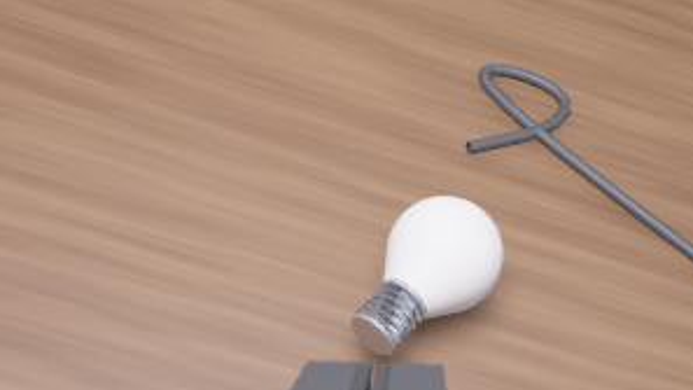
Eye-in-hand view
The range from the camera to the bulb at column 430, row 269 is 10.2 inches.
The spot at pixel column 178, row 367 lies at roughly 10.5 inches from the camera.
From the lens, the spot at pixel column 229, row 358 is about 10.6 inches away.
